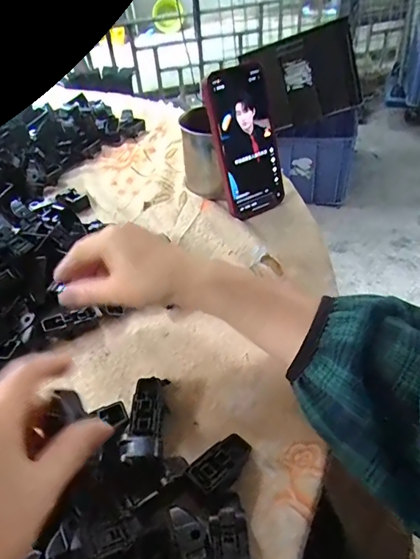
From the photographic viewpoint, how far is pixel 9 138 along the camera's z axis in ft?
2.026

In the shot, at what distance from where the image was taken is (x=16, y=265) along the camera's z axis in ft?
1.319

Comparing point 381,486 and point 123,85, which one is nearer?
point 381,486

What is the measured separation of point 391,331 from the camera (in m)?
0.308

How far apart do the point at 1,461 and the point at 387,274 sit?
5.398ft

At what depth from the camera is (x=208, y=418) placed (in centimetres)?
32.4

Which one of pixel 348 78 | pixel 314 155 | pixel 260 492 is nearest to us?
pixel 260 492

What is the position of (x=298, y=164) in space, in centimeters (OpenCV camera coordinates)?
(39.6, -51.4, 192.8)

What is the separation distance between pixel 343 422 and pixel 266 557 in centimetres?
9.3

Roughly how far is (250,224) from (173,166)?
0.569 ft

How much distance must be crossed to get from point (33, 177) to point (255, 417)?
16.74 inches

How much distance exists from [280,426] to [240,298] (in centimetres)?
9.9

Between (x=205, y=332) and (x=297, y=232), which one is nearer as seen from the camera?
(x=205, y=332)

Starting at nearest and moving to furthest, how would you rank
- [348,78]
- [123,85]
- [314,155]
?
[348,78]
[314,155]
[123,85]

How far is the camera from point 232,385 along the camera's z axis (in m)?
0.343

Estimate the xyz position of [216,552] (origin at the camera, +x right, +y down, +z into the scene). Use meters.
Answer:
(0.004, 0.157, 0.249)

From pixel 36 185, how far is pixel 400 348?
0.473 m

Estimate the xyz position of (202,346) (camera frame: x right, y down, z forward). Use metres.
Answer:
(-0.007, 0.058, 0.372)

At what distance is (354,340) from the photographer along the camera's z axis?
285 millimetres

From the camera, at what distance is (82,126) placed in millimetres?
669

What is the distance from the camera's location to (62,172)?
24.66 inches

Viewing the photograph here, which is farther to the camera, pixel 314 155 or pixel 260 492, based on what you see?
pixel 314 155

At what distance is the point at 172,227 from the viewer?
51.0cm
